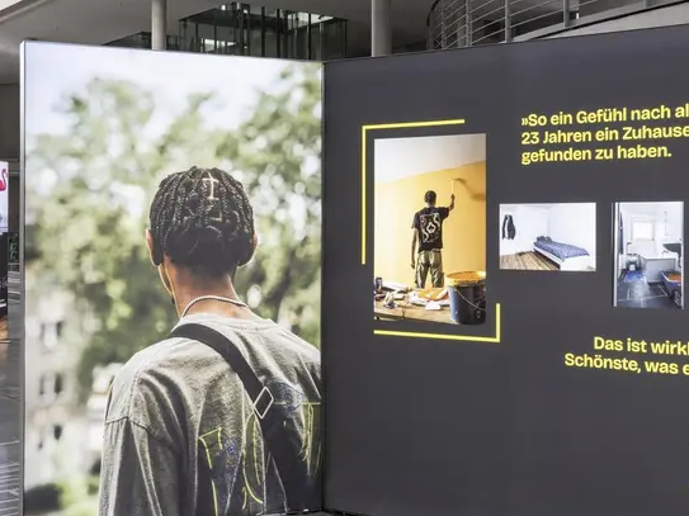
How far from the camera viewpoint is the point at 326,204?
6151 mm

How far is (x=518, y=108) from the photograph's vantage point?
18.0 feet

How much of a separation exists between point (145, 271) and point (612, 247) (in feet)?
8.70

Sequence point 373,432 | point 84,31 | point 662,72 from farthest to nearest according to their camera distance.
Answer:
point 84,31, point 373,432, point 662,72

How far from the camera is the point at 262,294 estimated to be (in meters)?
5.98

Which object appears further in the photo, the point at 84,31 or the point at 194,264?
the point at 84,31

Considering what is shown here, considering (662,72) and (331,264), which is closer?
(662,72)

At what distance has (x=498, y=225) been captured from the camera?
5.57m

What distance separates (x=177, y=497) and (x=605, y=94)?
337cm

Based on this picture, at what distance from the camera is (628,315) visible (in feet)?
17.1

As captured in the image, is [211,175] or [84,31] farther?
[84,31]

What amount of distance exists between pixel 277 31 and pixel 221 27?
1.57 meters

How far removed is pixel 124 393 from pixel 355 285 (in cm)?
151

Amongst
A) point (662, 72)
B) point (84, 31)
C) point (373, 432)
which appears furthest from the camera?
point (84, 31)

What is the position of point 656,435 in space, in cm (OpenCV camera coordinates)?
(160, 91, 512)

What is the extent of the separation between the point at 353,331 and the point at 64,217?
1858 millimetres

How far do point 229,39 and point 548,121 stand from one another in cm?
2250

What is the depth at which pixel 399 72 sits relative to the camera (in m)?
5.86

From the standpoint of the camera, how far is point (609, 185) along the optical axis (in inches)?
206

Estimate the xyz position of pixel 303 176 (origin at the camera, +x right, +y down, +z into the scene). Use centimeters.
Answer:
(-25, -51, 609)

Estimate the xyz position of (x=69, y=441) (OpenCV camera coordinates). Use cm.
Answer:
(-156, 104, 564)

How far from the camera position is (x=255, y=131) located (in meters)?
5.95

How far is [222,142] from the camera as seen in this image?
589 centimetres
